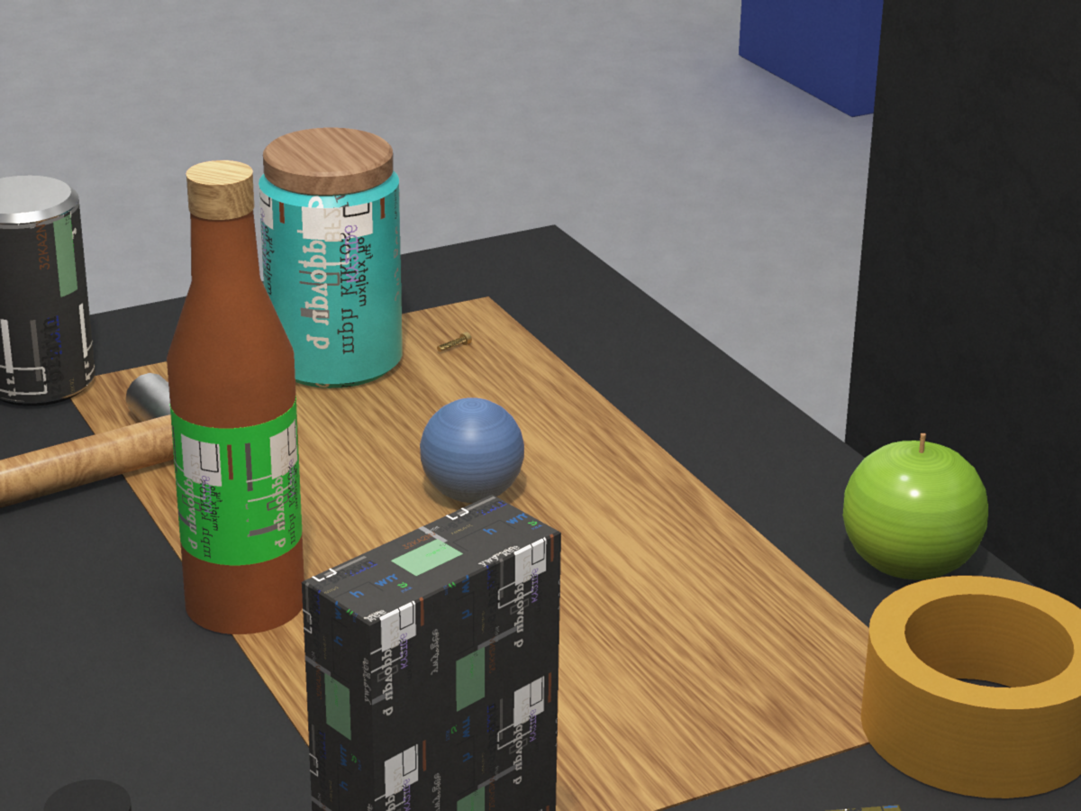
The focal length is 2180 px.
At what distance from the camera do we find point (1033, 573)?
1.584 m

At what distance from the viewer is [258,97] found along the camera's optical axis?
4348mm

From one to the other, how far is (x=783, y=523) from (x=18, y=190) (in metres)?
0.477

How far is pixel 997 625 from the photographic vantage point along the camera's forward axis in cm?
102.9

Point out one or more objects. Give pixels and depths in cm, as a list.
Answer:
- hammer (96, 450): 118.8 cm
- bolt (462, 340): 135.6 cm

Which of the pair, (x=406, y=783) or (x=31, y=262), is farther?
(x=31, y=262)

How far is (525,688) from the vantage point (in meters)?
0.845

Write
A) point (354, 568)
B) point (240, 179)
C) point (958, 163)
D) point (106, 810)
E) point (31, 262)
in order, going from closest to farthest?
point (354, 568)
point (106, 810)
point (240, 179)
point (31, 262)
point (958, 163)

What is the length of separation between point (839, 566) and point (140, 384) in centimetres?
41.5

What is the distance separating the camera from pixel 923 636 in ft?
3.363

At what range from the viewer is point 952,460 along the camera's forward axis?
43.48 inches

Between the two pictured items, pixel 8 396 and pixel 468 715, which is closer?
pixel 468 715

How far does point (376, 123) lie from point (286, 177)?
3016 millimetres

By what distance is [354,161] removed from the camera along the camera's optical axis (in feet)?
4.118

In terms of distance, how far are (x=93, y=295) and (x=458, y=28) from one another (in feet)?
4.920

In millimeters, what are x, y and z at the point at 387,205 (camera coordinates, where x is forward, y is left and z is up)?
(1267, 89, 116)

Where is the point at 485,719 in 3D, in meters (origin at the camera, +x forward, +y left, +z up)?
(0.834, 0.021, -0.120)

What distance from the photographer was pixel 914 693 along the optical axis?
37.73 inches
